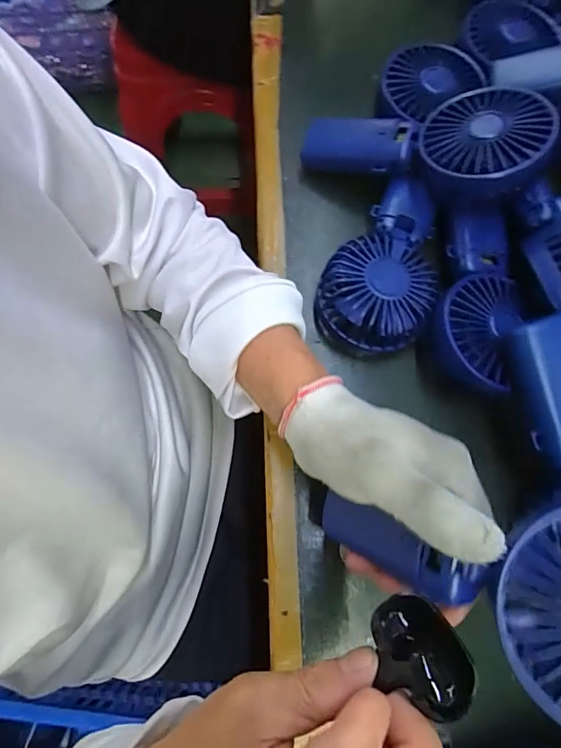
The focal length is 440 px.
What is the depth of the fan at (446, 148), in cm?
35.0
